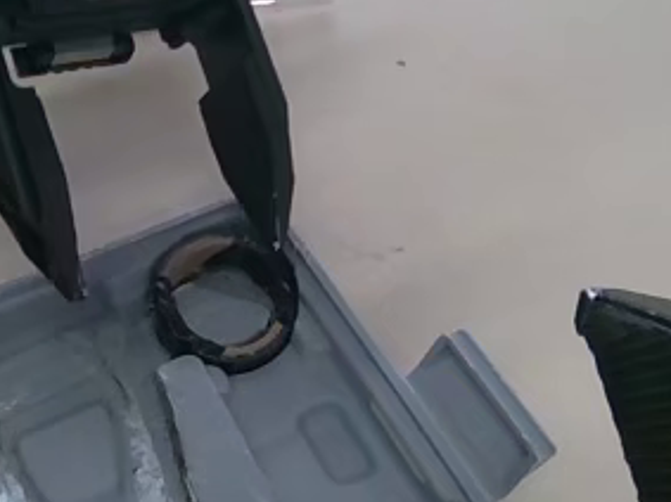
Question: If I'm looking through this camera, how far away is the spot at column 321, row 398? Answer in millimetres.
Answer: 264 mm

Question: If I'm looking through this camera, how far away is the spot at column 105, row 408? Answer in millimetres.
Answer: 260 mm

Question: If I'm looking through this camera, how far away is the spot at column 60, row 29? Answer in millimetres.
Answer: 246 mm

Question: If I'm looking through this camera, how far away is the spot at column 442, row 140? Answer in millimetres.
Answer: 334 mm

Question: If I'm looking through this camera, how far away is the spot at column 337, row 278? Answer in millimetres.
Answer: 295 mm

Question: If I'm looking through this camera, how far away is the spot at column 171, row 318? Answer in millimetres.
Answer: 271 mm

